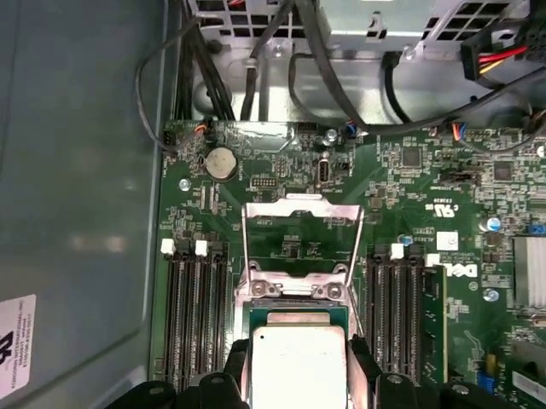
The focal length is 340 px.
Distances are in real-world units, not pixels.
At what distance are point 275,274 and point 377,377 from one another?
10.8 cm

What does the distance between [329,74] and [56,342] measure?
16.3cm

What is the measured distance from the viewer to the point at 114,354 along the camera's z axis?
0.562ft

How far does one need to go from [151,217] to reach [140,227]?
15 millimetres

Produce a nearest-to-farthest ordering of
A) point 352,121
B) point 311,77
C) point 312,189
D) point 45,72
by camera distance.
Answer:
point 45,72
point 352,121
point 312,189
point 311,77

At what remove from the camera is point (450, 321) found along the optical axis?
0.207 metres

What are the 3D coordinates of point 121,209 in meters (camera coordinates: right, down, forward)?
(-0.079, 0.000, 0.177)

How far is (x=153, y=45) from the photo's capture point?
0.210 meters

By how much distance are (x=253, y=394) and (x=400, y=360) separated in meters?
0.103

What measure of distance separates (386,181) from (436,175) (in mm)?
33

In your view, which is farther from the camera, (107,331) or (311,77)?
(311,77)

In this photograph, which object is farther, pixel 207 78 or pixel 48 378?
pixel 207 78

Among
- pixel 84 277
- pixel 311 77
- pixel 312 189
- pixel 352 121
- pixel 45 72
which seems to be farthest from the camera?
pixel 311 77

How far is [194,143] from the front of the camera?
0.223 m

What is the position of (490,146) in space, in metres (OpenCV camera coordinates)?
(0.141, -0.040, 0.216)

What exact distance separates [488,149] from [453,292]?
9.5 centimetres

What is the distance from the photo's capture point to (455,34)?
222 mm

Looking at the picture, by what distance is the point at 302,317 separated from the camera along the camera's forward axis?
15.9 cm

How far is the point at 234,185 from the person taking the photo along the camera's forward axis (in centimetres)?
22.0

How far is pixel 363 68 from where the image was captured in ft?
0.783

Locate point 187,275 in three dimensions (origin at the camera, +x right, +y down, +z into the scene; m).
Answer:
(-0.053, 0.041, 0.211)

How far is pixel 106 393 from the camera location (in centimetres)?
16.4

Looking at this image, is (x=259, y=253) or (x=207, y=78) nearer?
(x=259, y=253)
